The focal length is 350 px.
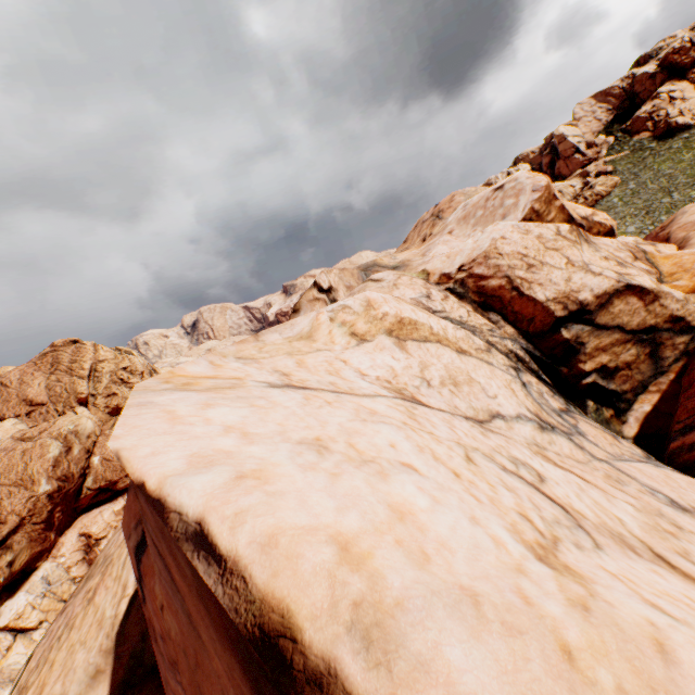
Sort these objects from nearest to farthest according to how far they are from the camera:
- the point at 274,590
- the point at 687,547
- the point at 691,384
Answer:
the point at 274,590 < the point at 687,547 < the point at 691,384

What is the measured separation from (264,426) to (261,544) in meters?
1.70

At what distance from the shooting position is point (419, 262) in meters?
19.0

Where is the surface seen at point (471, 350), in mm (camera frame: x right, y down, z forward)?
(3860, 84, 10789)

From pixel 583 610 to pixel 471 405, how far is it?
5516 millimetres

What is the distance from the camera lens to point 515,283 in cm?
1289

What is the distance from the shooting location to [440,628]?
78.8 inches

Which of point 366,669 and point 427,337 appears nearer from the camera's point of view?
point 366,669

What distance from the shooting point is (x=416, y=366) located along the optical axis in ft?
28.2

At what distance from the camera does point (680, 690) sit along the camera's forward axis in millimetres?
2266

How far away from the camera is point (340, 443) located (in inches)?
150

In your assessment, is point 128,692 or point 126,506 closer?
point 126,506

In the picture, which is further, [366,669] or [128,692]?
[128,692]

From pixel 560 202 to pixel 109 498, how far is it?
220ft

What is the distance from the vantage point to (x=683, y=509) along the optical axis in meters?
6.72

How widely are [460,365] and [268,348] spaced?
5.25m

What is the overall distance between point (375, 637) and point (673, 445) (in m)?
12.1

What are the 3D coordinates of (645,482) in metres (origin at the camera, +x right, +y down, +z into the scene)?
(6.44, 2.92, 7.50)

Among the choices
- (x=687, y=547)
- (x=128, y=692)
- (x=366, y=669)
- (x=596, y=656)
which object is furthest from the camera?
(x=128, y=692)

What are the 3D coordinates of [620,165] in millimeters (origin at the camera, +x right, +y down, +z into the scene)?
(47230, -31455, 60094)

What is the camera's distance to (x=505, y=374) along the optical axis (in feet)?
35.6

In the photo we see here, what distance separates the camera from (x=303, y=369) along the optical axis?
271 inches

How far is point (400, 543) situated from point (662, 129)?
84694mm
